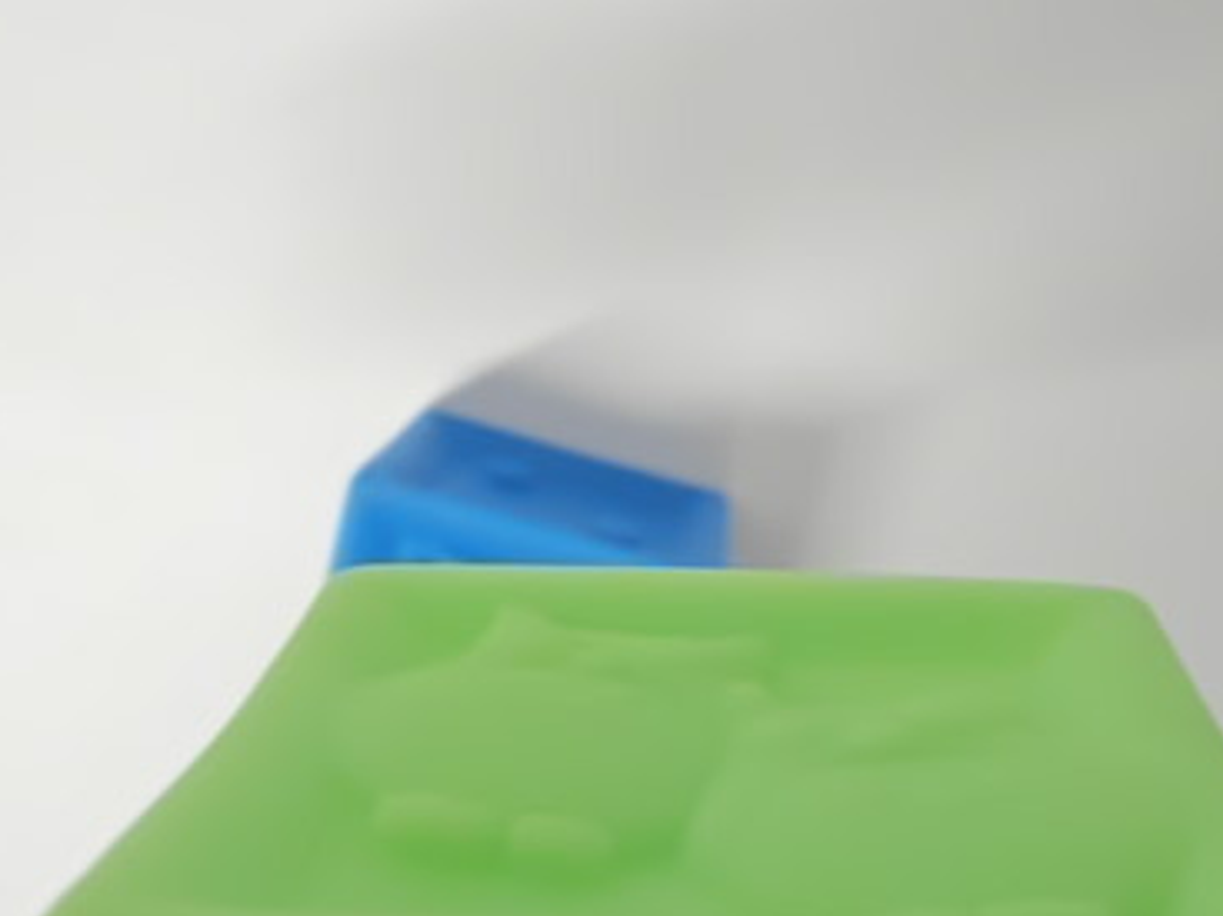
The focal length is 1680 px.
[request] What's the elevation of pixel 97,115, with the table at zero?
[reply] Approx. 0.0 cm
